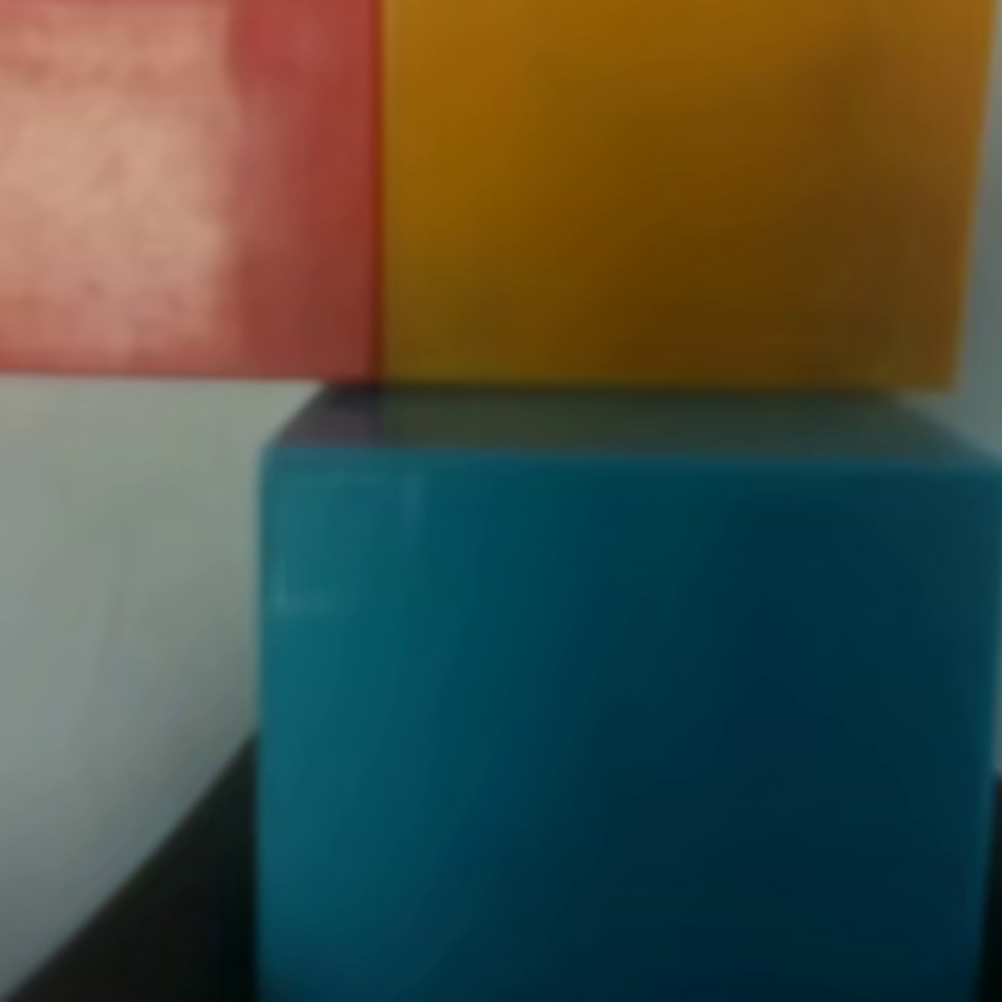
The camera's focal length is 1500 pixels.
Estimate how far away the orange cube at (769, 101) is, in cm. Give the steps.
Real size ≈ 4.1 cm
Opposite edges: (385, 100), (984, 102)
Size in the image = √((984 − 385)² + (102 − 100)²) = 599 px
Distance = focal length × real size ÷ size in the image = 1500 × 4.1 ÷ 599 = 10.3 cm
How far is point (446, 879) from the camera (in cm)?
9.3
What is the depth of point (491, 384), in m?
0.107
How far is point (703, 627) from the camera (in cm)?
9.0
